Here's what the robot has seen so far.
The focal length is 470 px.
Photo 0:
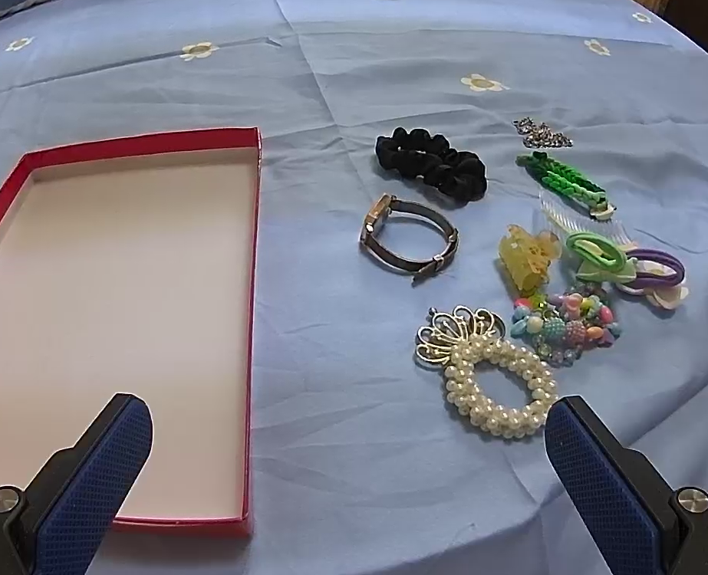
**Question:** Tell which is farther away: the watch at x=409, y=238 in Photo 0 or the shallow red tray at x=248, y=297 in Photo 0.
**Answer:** The watch, it's more distant.

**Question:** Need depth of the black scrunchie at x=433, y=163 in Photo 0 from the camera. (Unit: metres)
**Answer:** The depth is 0.340 m.

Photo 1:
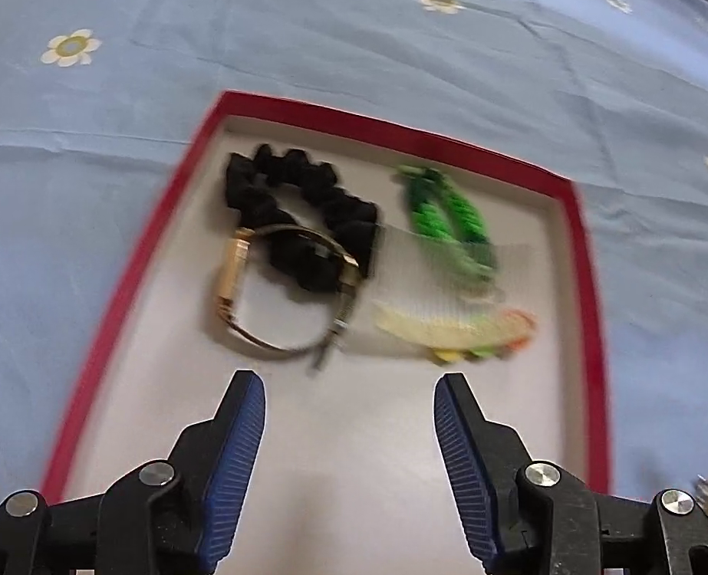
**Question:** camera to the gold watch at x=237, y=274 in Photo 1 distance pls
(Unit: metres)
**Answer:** 0.190 m, roughly.

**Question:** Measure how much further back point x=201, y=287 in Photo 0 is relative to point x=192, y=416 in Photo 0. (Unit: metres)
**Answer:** 0.055 m.

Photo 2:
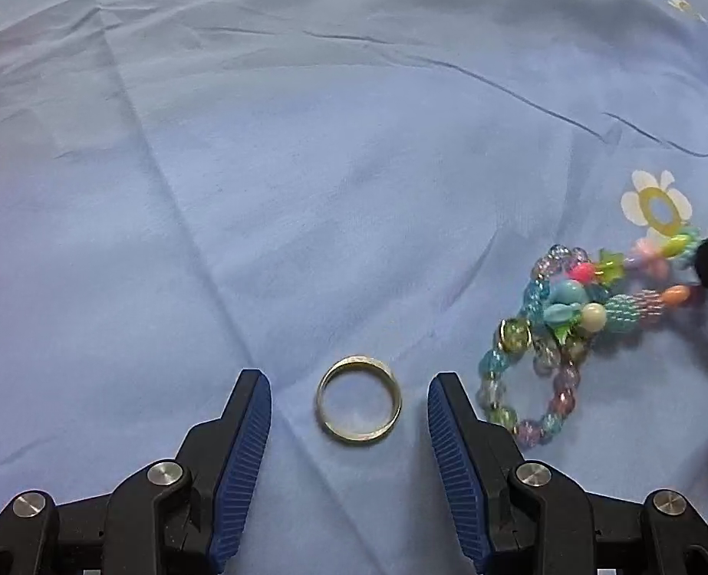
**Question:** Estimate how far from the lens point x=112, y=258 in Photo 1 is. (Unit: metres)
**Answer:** About 0.207 m from the camera.

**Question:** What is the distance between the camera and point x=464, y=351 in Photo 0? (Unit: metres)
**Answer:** Depth: 0.242 m.

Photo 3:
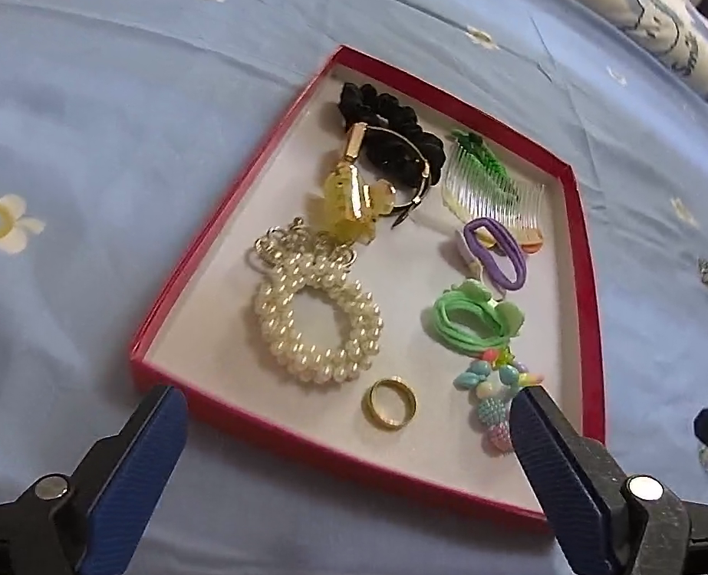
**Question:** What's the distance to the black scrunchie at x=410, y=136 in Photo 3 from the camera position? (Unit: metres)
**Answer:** I'd say 0.312 m.

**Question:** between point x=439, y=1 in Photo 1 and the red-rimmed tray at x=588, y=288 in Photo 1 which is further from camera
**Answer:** Point x=439, y=1 in Photo 1 is the more distant one.

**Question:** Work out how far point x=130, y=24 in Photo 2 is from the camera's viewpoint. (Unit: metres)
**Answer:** It's 0.174 m away.

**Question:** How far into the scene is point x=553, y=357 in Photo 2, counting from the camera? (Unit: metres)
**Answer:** Around 0.141 m.

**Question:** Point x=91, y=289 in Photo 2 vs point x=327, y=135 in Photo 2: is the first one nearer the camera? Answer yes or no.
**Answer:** Yes

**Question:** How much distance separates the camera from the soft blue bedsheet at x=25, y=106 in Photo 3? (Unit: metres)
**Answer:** 0.215 m.

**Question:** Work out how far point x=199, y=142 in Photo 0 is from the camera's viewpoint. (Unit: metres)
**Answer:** Point x=199, y=142 in Photo 0 sits about 0.348 m away.

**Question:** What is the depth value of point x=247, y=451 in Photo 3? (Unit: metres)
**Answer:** Estimated at 0.170 m.

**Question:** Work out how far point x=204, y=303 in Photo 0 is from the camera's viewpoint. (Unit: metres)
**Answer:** 0.265 m, roughly.

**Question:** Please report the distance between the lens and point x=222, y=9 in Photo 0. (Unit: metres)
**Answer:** Somewhere near 0.582 m.

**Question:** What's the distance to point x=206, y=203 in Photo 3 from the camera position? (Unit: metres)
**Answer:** It's roughly 0.232 m from the lens.

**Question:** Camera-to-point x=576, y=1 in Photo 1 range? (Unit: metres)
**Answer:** Roughly 0.455 m.

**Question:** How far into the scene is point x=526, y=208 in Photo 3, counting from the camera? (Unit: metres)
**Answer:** Its depth is about 0.339 m.

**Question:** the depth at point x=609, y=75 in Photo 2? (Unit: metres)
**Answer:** Point x=609, y=75 in Photo 2 sits about 0.221 m away.

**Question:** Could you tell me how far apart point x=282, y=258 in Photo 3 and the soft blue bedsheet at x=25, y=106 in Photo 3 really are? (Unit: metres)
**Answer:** They're about 0.185 m apart.

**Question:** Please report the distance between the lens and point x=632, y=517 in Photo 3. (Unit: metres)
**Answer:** That's 0.067 m.

